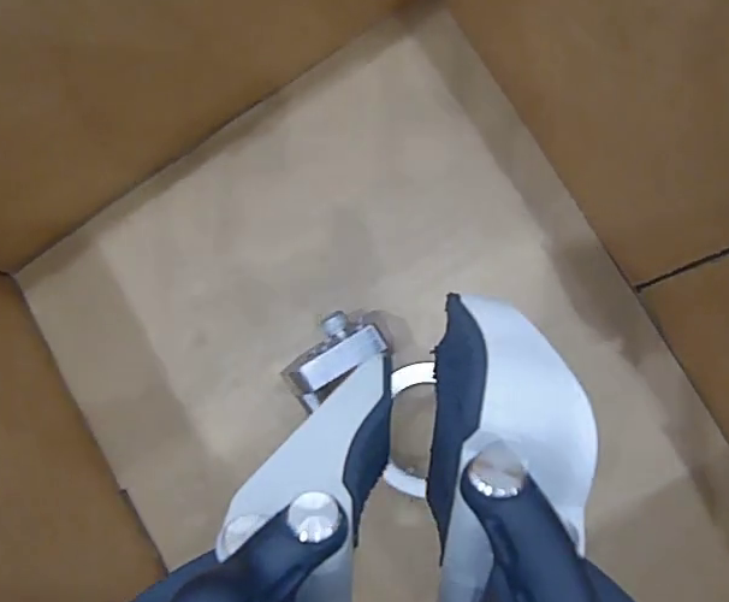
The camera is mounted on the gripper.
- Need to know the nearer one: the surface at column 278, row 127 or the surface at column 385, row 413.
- The surface at column 385, row 413
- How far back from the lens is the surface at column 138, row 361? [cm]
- 24.5 cm
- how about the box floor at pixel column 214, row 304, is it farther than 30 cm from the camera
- No
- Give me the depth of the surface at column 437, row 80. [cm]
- 23.3 cm
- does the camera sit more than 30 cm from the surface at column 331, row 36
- No
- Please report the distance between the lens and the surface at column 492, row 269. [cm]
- 22.0 cm
